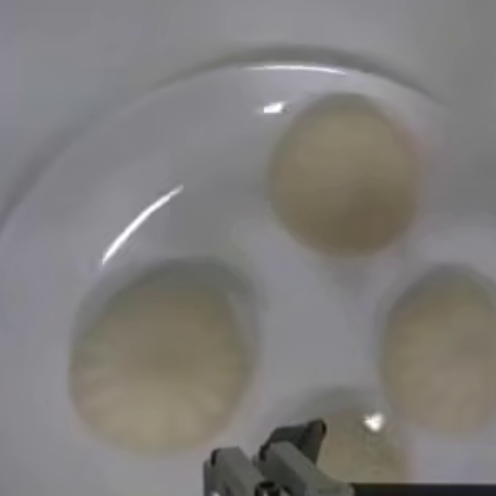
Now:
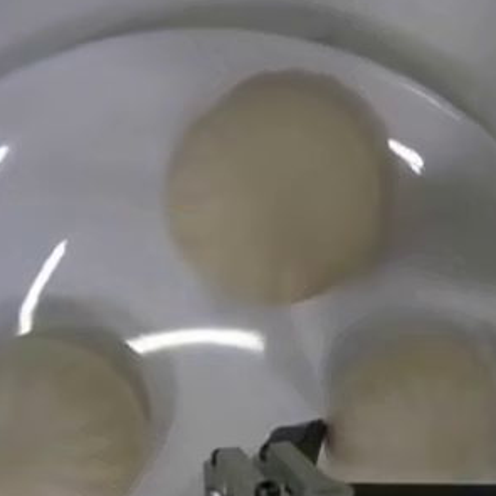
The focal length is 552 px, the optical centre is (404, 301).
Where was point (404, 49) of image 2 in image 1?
[421, 84]
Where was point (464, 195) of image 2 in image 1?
[469, 183]
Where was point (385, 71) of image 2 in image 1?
[415, 96]
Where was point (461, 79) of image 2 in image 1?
[460, 105]
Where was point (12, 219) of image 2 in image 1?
[145, 195]
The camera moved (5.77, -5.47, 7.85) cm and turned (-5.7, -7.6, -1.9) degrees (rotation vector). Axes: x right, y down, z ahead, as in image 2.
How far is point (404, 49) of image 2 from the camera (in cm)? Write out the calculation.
Same point in image 1: (421, 84)
Lens distortion: small
Without the rotation = (421, 84) rotated by (5.7, 7.6, 1.9) degrees = (506, 16)
Parallax in x = 506 − 404 = 102 px
Pixels from centre = 506 − 404 = 102 px
Depth = (focal length × move right − pixels from centre × move ahead) / parallax = (552 × 5.77 − 102 × 7.85) / 102 = (3185.04 − 800.7) / 102 = 2384.34 / 102 = 23.4 cm
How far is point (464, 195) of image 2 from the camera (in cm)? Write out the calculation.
Same point in image 1: (469, 183)
Lens distortion: small
Without the rotation = (469, 183) rotated by (5.7, 7.6, 1.9) degrees = (553, 124)
Parallax in x = 553 − 464 = 89 px
Pixels from centre = 553 − 404 = 149 px
Depth = (focal length × move right − pixels from centre × move ahead) / parallax = (552 × 5.77 − 149 × 7.85) / 89 = (3185.04 − 1169.65) / 89 = 2015.39 / 89 = 22.6 cm
